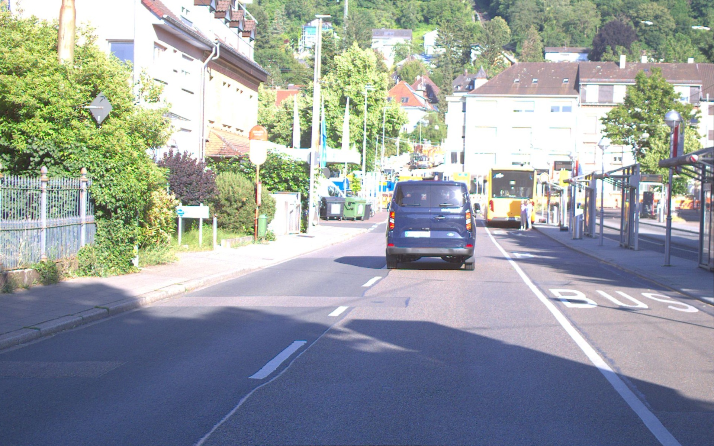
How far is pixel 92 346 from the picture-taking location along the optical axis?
13673 mm

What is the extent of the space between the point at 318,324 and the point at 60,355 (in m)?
3.96

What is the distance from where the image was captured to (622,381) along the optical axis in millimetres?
11289

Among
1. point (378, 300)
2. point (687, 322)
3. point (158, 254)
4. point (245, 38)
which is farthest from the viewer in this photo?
point (245, 38)

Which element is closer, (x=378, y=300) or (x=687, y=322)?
(x=687, y=322)

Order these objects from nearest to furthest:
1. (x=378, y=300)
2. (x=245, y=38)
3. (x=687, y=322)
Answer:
1. (x=687, y=322)
2. (x=378, y=300)
3. (x=245, y=38)

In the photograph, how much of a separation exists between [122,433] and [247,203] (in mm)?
30935

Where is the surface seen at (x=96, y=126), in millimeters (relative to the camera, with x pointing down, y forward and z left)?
(-1611, 22416, 4548)

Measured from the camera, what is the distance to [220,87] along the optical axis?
177ft

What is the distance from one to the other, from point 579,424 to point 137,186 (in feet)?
48.3

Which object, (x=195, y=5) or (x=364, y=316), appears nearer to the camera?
(x=364, y=316)

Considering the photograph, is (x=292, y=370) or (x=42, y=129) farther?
(x=42, y=129)

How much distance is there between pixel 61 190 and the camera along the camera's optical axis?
22315mm

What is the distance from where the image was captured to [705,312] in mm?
18834

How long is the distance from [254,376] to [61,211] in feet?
40.4

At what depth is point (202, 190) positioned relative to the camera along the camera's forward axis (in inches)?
1411

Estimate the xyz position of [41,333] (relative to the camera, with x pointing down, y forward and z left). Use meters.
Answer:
(1.27, 14.16, 3.47)

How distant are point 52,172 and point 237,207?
677 inches

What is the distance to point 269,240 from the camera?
39.7 metres

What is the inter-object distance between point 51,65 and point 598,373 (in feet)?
44.7

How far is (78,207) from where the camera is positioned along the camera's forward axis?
2242 cm

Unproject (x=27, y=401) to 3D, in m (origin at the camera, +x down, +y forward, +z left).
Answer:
(1.42, 9.94, 2.55)

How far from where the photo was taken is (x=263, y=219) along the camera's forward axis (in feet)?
129
